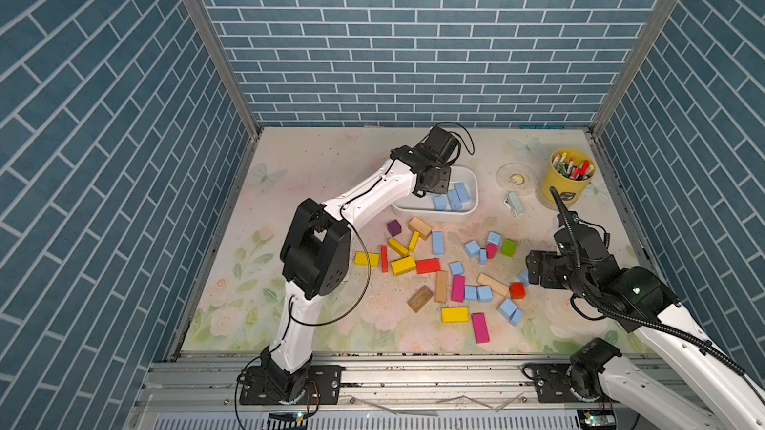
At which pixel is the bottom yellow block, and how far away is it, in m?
(449, 315), 0.842 m
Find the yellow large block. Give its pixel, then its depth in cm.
(401, 266), 89.8 cm
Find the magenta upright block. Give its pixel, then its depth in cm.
(458, 283), 89.2 cm
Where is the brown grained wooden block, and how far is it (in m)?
(417, 302), 0.851 m
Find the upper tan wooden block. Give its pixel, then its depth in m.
(417, 225), 0.977 m
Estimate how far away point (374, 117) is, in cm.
124.2
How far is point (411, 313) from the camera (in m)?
0.850
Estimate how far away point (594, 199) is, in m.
1.065
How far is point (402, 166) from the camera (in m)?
0.650
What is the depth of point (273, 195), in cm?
106.8
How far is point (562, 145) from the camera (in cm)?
122.5
